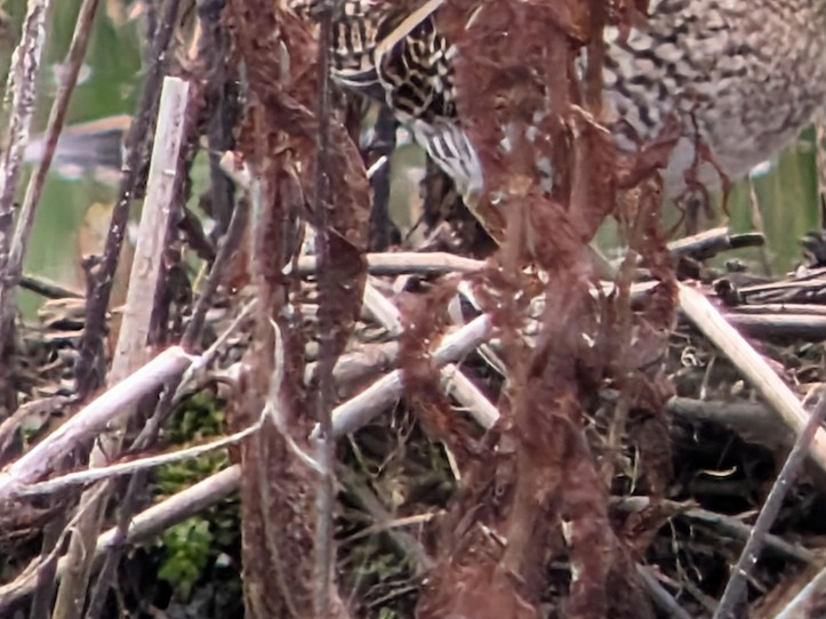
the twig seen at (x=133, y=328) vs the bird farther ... bird
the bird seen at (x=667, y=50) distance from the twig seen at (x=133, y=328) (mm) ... 172
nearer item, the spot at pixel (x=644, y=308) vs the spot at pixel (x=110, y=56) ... spot at pixel (x=644, y=308)
